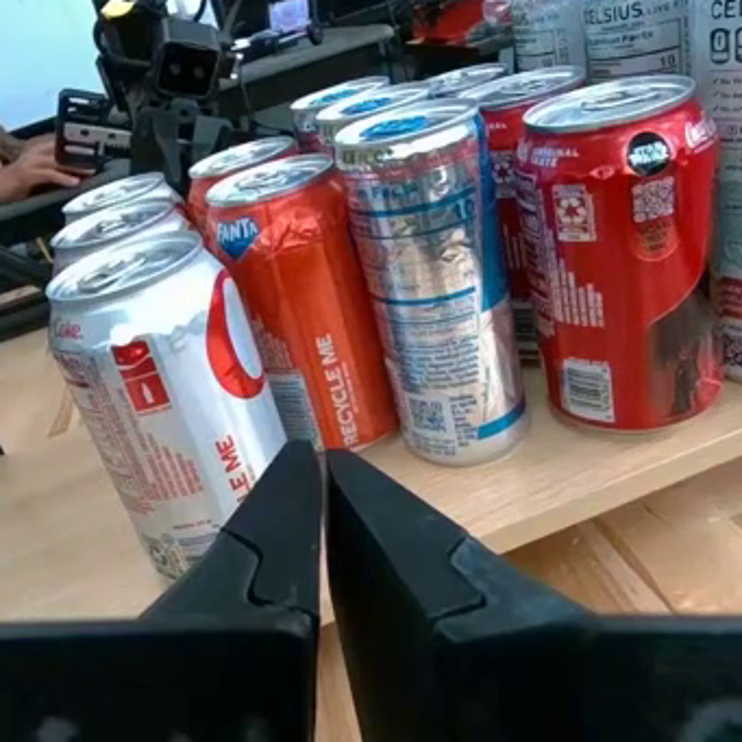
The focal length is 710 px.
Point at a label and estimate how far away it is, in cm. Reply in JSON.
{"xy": [634, 5], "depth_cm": 27.5}
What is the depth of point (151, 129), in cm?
51.2
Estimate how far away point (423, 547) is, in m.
0.071
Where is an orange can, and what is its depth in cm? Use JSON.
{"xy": [277, 216], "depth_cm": 26.2}
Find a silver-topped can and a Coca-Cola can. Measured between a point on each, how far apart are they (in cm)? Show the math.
Silver-topped can: at (412, 153), depth ≈ 23.3 cm
Coca-Cola can: at (155, 353), depth ≈ 21.5 cm
Offset across the image ≈ 10.5 cm
Depth offset = 23.3 − 21.5 = 1.8 cm
Straight-line distance = √(offset across the image² + depth offset²) = √(10.5² + 1.8²) = 10.7 cm
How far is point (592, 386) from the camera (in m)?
0.264
